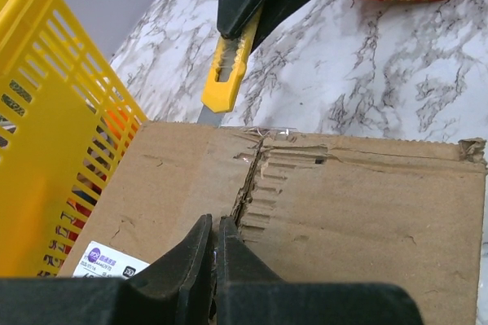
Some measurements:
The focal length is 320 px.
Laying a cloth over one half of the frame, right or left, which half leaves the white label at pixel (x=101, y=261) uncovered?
right
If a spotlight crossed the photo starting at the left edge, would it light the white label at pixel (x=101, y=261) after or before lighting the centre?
before
